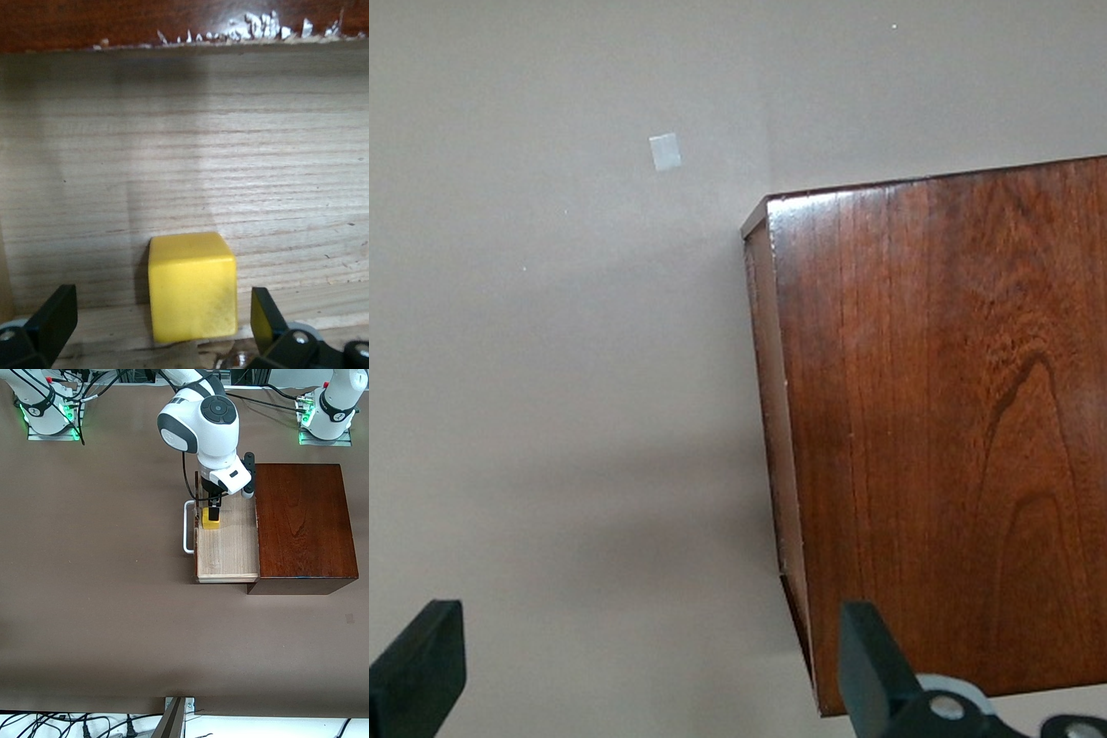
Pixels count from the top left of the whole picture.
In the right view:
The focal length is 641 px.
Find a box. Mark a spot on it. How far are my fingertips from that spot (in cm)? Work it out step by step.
Where the fingertips would meet: pixel (652, 625), depth: about 16.4 cm
Box: pixel (984, 428), depth: about 40.0 cm
Forward = object depth - fingertip depth = 40.0 - 16.4 = 23.6 cm
Right of the fingertips: about 19.4 cm
Down from the fingertips: about -3.4 cm
Straight-line distance = sqrt(forward^2 + right^2 + down^2) = sqrt(23.6^2 + 19.4^2 + (-3.4)^2) = 30.7 cm
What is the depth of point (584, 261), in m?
0.588
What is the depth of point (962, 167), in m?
0.579
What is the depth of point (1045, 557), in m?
0.413
